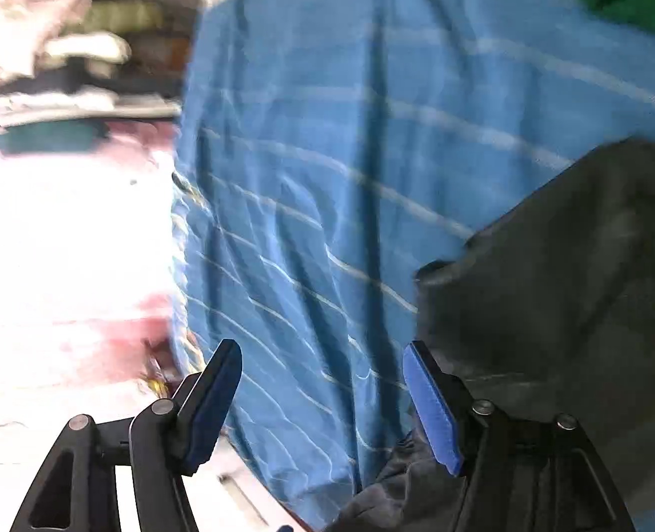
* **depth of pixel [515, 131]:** 11.0 centimeters
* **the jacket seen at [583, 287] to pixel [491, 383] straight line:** 6.0 centimeters
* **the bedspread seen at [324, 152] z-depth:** 19.5 centimeters
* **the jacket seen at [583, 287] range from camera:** 9.4 centimeters
